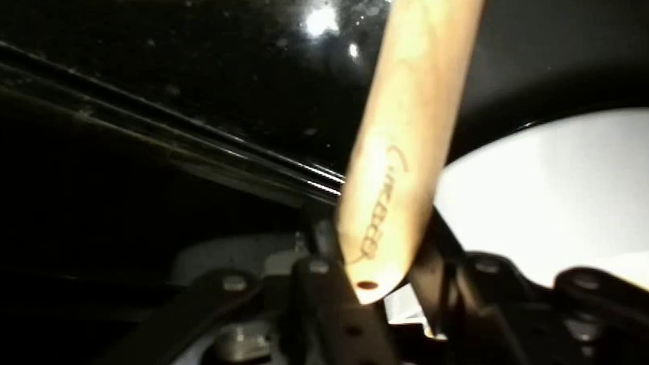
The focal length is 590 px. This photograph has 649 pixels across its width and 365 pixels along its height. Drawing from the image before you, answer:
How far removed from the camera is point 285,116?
35.8 cm

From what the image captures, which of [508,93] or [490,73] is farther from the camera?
[508,93]

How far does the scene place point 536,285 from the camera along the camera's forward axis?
0.133m

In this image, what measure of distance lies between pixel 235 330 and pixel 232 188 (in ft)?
0.886

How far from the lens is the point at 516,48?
1.119 feet

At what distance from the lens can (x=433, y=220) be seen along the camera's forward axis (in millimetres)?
158

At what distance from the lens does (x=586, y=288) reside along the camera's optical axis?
0.405 feet

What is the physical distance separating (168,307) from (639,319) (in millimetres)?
88

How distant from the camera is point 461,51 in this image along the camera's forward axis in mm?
142

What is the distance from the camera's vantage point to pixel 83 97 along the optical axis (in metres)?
0.285

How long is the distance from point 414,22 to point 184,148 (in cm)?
22.6

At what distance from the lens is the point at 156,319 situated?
105 mm

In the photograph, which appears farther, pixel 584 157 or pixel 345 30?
pixel 584 157

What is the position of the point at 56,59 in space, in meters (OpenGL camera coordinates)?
(-0.126, 0.058, -0.265)

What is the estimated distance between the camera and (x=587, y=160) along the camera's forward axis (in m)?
0.382

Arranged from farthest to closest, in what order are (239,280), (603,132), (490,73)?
(603,132) > (490,73) > (239,280)

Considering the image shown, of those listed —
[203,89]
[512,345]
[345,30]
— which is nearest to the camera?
[512,345]

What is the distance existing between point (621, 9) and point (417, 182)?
0.238 m

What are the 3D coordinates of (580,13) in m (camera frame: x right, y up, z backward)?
(0.132, 0.088, -0.320)

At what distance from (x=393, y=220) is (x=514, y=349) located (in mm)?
57

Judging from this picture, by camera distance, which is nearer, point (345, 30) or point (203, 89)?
point (345, 30)

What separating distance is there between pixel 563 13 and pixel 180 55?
198 mm

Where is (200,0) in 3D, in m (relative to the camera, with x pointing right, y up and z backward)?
(-0.054, 0.079, -0.249)
